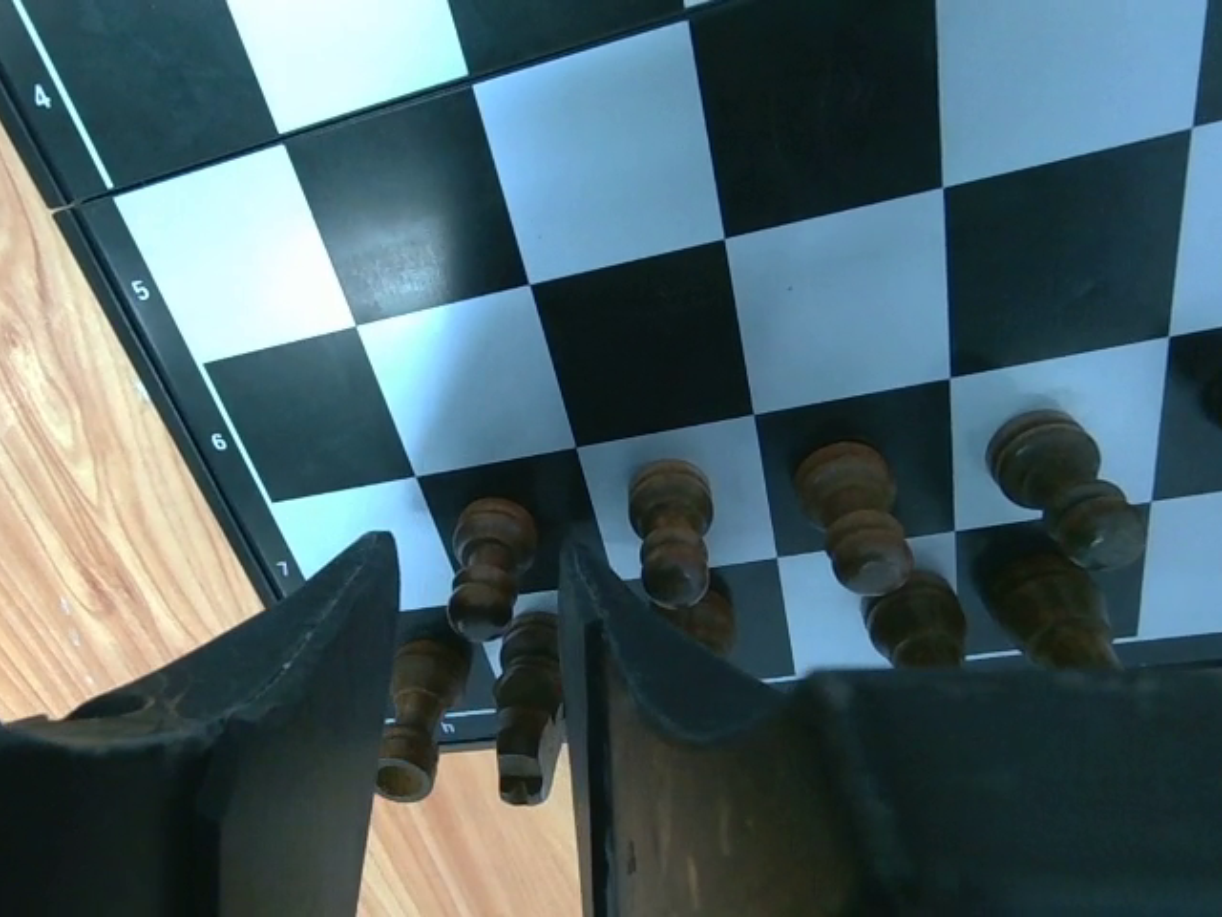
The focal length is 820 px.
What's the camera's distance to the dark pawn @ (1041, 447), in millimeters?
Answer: 131 mm
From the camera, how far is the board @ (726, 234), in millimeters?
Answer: 126 mm
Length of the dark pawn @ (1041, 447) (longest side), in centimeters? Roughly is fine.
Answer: 3 cm
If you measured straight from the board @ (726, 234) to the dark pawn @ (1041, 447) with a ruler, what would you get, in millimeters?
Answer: 62 mm
